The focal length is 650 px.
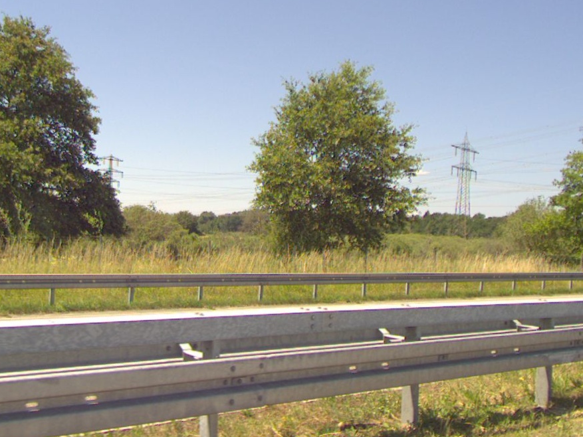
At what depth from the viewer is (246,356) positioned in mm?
3983

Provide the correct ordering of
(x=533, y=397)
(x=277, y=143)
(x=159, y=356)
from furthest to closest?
(x=277, y=143)
(x=533, y=397)
(x=159, y=356)

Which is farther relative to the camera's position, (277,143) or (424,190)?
(277,143)

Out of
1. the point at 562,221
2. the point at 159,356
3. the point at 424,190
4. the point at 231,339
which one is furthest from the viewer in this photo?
the point at 562,221

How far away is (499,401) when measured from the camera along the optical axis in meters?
6.47

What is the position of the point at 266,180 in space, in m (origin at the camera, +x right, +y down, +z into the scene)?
(-1.27, -1.70, 30.90)

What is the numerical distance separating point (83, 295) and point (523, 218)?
162ft

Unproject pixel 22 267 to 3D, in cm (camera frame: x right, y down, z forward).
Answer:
(-664, 117, 1529)

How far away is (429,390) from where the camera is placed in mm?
6732

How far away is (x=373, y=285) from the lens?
72.9 ft

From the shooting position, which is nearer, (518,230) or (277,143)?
(277,143)

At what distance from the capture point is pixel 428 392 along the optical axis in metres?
6.54

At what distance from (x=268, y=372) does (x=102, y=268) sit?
12926 mm

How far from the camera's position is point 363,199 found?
104 ft

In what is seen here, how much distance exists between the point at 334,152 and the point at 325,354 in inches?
1080

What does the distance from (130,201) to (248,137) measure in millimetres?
43511

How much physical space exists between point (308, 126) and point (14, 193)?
578 inches

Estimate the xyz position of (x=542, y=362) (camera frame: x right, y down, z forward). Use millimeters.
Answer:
(2335, 1333, 6795)

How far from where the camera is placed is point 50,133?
122 feet

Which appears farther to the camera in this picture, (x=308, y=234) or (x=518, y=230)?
(x=518, y=230)

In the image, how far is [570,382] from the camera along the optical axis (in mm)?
7270

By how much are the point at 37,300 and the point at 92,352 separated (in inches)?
390

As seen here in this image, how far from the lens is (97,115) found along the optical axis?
1458 inches
